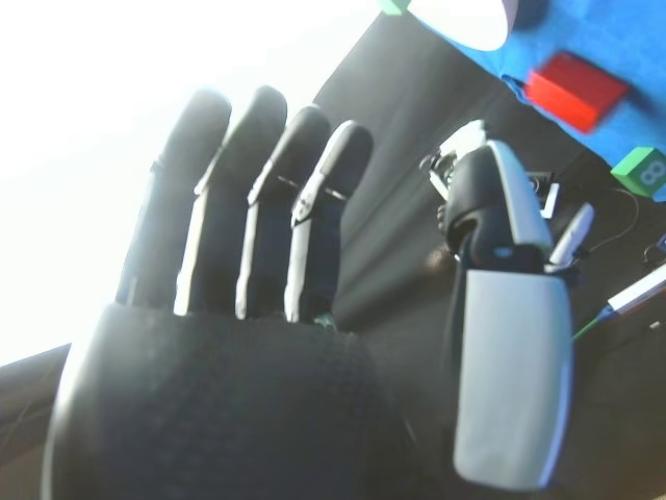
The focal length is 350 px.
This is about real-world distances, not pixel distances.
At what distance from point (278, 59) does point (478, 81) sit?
435 mm

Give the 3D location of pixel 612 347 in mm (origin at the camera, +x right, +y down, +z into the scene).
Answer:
(472, 127, 597)

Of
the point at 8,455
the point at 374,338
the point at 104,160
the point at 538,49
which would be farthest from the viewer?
the point at 8,455

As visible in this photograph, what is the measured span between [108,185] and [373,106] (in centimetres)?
51.2

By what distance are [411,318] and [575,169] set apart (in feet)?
1.444

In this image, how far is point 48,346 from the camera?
0.532 meters

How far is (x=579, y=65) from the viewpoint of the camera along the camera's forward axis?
0.239 meters

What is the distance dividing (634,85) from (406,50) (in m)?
0.540

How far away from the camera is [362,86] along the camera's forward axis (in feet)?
2.274

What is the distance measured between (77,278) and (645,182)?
0.688m

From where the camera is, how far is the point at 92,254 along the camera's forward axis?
488mm

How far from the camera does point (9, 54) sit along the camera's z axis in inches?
12.44

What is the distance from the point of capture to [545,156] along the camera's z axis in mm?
674

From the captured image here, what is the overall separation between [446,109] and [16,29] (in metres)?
0.674

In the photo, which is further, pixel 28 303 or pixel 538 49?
pixel 28 303

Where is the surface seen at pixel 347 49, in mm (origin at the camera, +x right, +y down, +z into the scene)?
(5, -338, 513)

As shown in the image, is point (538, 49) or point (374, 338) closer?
point (538, 49)

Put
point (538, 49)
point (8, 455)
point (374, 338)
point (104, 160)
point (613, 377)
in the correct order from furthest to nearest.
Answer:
point (8, 455) → point (374, 338) → point (613, 377) → point (104, 160) → point (538, 49)

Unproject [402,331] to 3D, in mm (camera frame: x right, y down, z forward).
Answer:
(136, 132, 809)

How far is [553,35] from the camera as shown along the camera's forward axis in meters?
0.235

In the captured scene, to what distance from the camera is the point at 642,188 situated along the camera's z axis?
29.6cm

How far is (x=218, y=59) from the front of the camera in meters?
0.429
